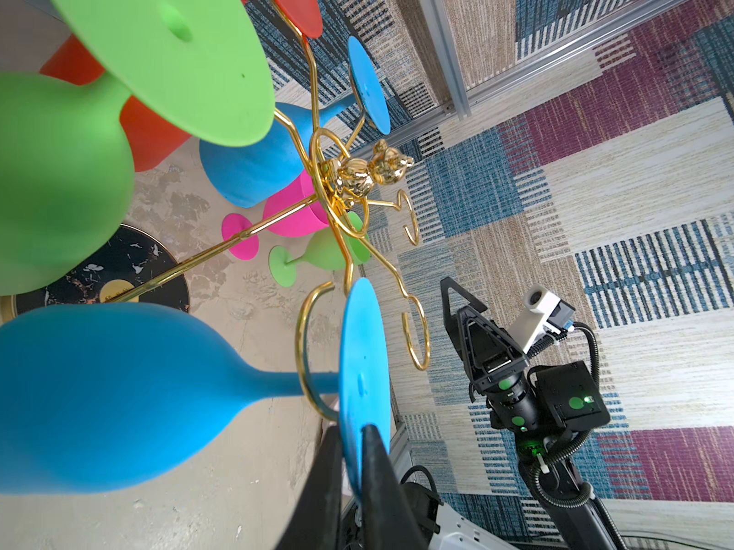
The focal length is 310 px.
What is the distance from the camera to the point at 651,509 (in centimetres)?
67.4

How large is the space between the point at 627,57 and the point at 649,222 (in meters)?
0.33

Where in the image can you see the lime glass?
[15, 181]

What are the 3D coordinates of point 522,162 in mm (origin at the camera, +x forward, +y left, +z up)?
(750, -372, 253)

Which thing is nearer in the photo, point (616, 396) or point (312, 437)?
point (312, 437)

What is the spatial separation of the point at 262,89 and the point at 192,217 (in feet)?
1.23

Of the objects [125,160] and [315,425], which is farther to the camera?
[315,425]

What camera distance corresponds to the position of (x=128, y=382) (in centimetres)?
11.5

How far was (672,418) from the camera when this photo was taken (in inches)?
25.66

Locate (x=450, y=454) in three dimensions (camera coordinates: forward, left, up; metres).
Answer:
(0.846, -0.220, -0.447)

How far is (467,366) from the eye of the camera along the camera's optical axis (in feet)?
1.20

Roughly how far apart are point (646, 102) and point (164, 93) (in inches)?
35.36

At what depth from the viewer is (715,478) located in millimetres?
632

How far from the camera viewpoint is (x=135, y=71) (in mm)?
72

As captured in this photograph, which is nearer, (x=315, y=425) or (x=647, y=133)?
(x=315, y=425)

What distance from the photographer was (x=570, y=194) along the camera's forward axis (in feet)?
2.33

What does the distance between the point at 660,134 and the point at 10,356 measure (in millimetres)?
949

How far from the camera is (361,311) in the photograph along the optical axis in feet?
0.40
